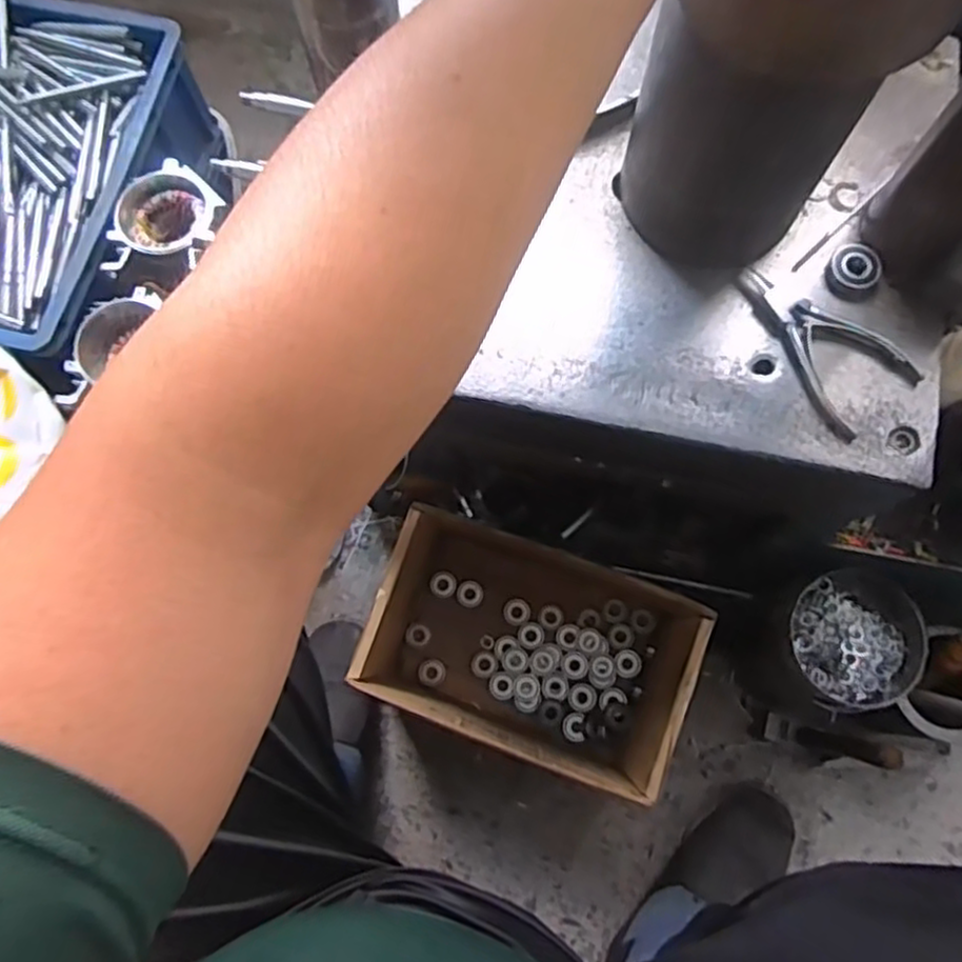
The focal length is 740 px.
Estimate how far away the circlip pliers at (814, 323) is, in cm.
51.0
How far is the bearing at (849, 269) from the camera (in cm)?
52.3
